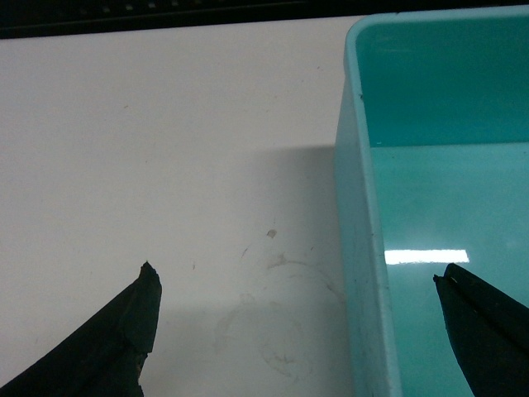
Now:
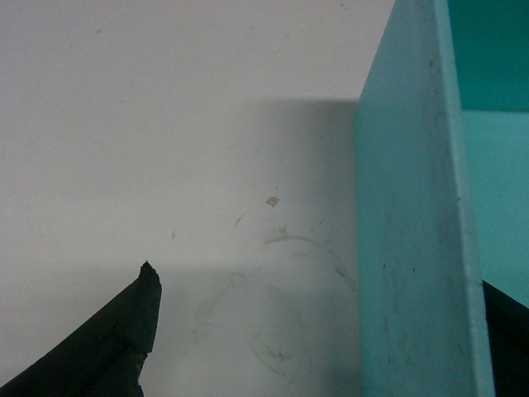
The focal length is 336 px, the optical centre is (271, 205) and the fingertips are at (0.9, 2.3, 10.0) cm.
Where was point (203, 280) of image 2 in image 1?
[220, 301]
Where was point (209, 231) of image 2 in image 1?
[222, 261]
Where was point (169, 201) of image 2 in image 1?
[189, 239]
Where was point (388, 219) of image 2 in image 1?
[354, 244]
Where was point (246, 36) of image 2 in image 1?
[242, 99]
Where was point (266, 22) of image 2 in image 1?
[258, 87]
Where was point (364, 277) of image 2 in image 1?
[348, 290]
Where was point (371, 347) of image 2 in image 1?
[355, 346]
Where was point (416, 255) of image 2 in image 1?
[365, 272]
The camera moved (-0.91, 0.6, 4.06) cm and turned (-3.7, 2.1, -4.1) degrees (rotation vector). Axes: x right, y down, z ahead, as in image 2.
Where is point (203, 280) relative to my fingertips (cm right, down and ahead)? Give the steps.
Match in image 1: (220, 301)
Lens distortion: small
Corrected for the turn = (220, 301) rotated by (3.7, -2.1, 4.1) degrees = (202, 274)
Parallax in y = 274 − 280 = -6 px, too small to triangulate
Estimated depth ≈ 16.0 cm
Right of the camera = (x − centre x) × depth ÷ focal length = (203 − 271) × 16.0 ÷ 336 = -3.2 cm
Down from the camera = (y − centre y) × depth ÷ focal length = (280 − 205) × 16.0 ÷ 336 = 3.6 cm
From the fingertips = (right, down, depth) − fingertips = (-3.2, 3.6, 16.0) − (0.9, 2.3, 10.0) = (-4.1, 1.3, 6.0) cm
Would closing now pinch that exact spot? no
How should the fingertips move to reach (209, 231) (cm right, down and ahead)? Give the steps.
Match in image 1: (222, 261)
Lens distortion: small
Corrected for the turn = (222, 261) rotated by (3.7, -2.1, 4.1) degrees = (207, 235)
Parallax in y = 235 − 231 = 4 px, too small to triangulate
Estimated depth ≈ 16.6 cm
Right of the camera = (x − centre x) × depth ÷ focal length = (209 − 271) × 16.6 ÷ 336 = -3.1 cm
Down from the camera = (y − centre y) × depth ÷ focal length = (231 − 205) × 16.6 ÷ 336 = 1.3 cm
From the fingertips = (right, down, depth) − fingertips = (-3.1, 1.3, 16.6) − (0.9, 2.3, 10.0) = (-4.0, -1.0, 6.6) cm
Would closing now pinch that exact spot? no
